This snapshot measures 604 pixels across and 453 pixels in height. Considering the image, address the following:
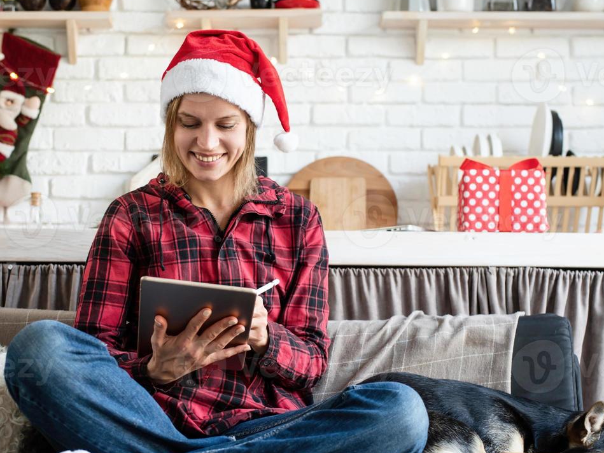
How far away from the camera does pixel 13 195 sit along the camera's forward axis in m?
2.88

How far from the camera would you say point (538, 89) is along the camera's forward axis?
3066 mm

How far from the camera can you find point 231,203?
169 cm

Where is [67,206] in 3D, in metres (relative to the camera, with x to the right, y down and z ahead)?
(-0.83, -0.07, 2.94)

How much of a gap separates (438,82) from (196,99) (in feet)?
5.17

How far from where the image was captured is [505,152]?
3.04 metres

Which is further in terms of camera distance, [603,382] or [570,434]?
[603,382]

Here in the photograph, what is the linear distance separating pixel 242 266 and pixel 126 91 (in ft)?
5.15

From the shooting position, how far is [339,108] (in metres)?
3.03

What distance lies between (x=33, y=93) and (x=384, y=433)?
6.84 feet

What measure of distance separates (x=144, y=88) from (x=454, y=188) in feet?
3.78

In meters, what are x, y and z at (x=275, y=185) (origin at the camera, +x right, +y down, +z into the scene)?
(-0.06, -0.09, 1.77)

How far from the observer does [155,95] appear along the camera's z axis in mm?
2987

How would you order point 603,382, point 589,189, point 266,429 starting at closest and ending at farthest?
point 266,429
point 603,382
point 589,189

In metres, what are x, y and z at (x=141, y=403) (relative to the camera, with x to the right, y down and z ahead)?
(-0.25, 0.28, 1.30)

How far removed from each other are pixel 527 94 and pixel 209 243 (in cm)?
181

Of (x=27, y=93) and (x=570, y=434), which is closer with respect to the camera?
(x=570, y=434)

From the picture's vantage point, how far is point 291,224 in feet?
5.58

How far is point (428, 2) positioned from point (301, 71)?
495 mm

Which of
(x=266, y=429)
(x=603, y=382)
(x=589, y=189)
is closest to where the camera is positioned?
(x=266, y=429)

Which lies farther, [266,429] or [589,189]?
[589,189]

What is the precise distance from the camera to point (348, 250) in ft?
7.38

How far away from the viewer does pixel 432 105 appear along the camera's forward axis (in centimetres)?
305
